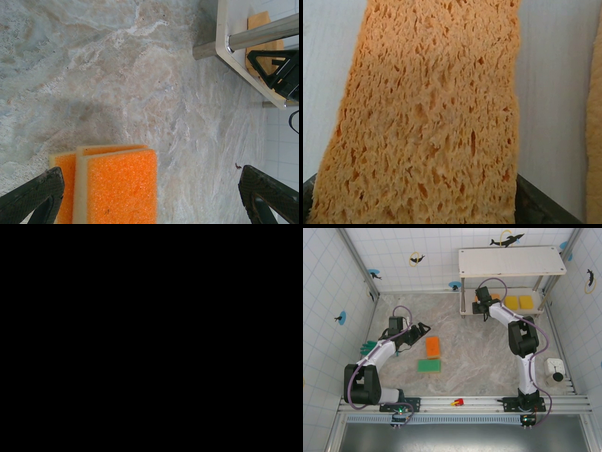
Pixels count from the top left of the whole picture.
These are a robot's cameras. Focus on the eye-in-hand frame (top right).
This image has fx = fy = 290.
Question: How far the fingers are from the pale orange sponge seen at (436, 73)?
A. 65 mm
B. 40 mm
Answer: B

